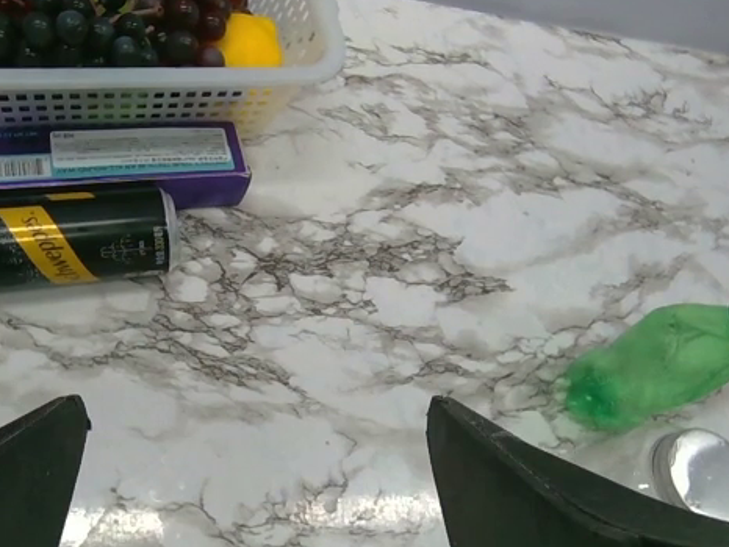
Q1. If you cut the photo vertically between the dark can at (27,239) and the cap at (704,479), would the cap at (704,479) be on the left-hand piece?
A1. No

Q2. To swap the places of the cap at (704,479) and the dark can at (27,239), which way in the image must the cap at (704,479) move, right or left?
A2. Left

